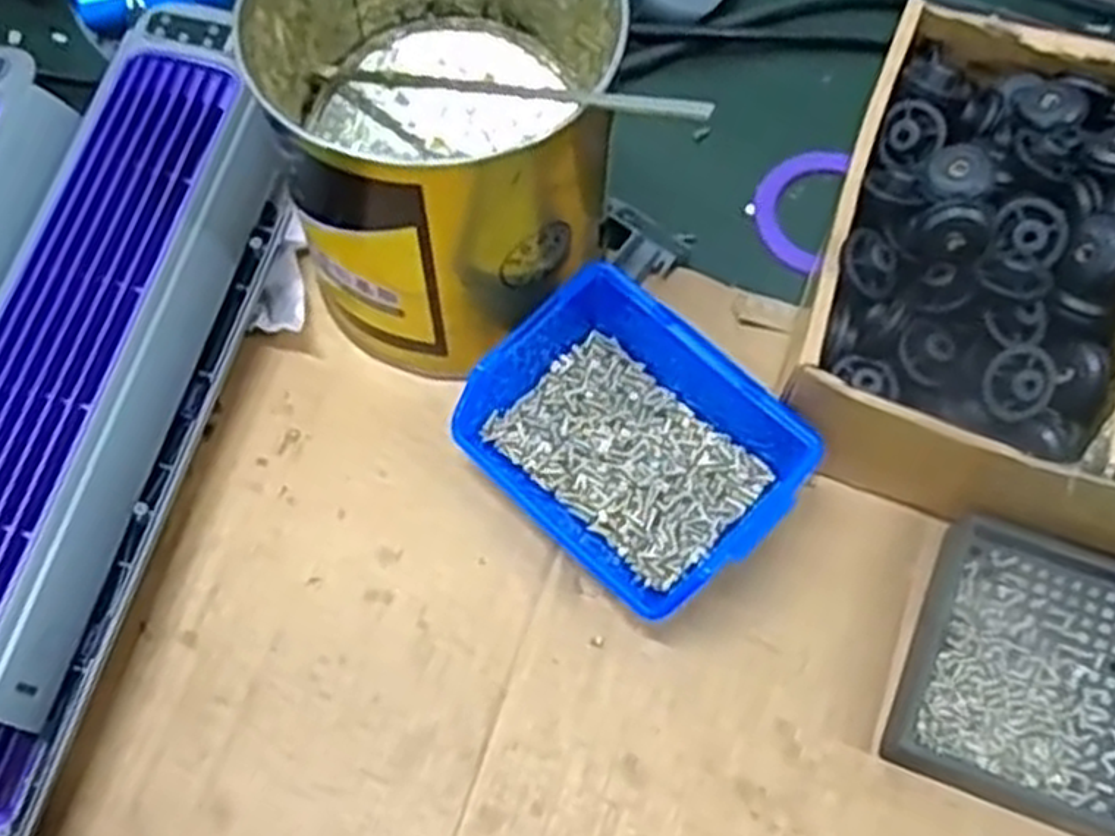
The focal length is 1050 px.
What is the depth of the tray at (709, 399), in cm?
38.3
